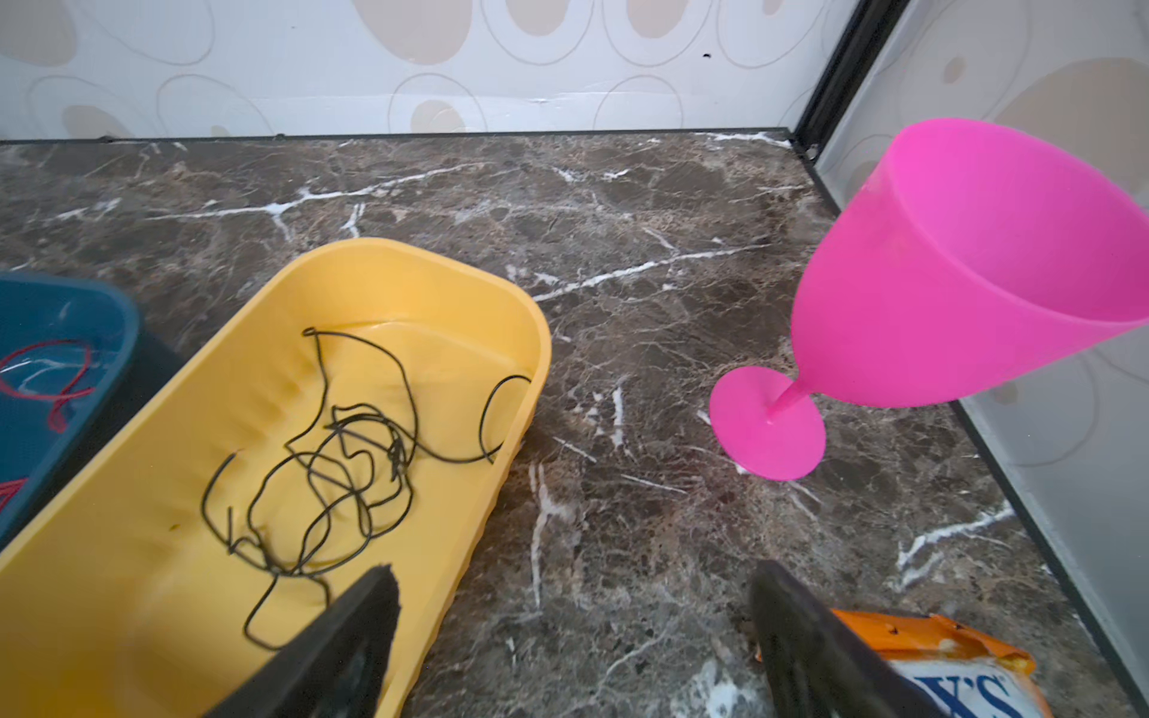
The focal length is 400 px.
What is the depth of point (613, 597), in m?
0.208
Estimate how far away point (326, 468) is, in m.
0.231
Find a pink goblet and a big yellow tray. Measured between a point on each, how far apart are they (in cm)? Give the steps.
Pink goblet: pixel (923, 250), depth ≈ 11.2 cm
Big yellow tray: pixel (129, 599), depth ≈ 18.4 cm
Difference across the image ≈ 33.0 cm
Depth difference = 18.4 - 11.2 = 7.2 cm
Distance = √(difference across the image² + depth difference²) = √(33.0² + 7.2²) = 33.8 cm
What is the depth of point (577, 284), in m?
0.313
